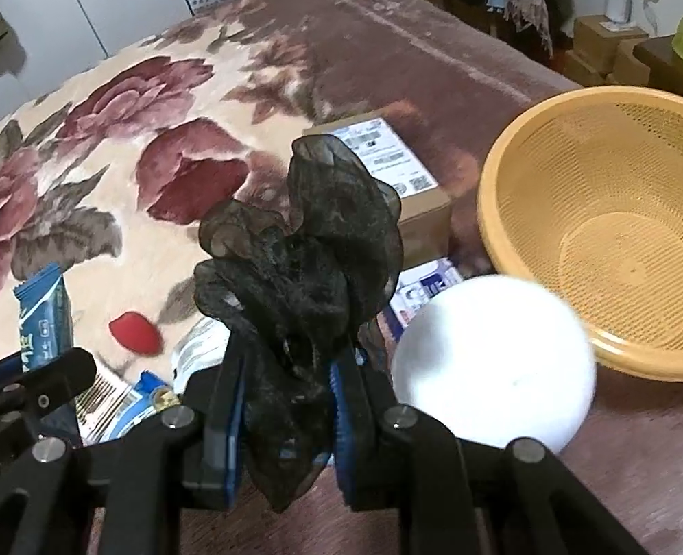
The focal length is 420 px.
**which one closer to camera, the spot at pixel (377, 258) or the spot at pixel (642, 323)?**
spot at pixel (377, 258)

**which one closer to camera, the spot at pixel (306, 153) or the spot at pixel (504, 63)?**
spot at pixel (306, 153)

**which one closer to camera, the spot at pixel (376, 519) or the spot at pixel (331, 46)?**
spot at pixel (376, 519)

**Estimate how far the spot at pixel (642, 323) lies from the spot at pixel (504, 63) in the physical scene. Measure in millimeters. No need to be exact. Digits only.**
433

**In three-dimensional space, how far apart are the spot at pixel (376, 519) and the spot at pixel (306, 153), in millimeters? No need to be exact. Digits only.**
249

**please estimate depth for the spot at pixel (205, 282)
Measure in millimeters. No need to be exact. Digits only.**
113

